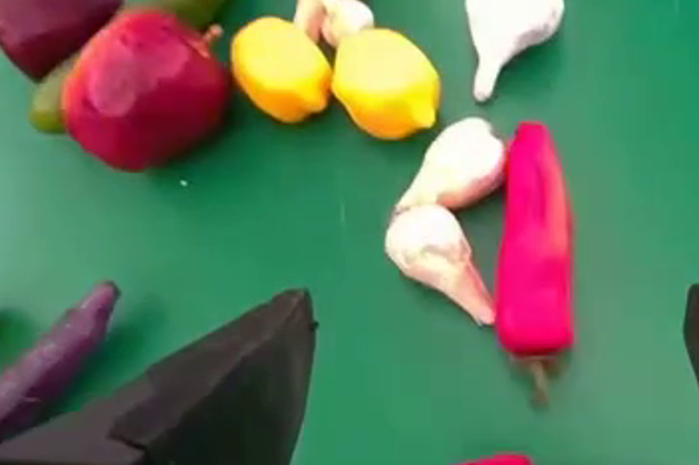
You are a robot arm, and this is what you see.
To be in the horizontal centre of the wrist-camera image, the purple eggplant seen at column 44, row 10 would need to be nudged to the right.
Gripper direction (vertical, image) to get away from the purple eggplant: down.
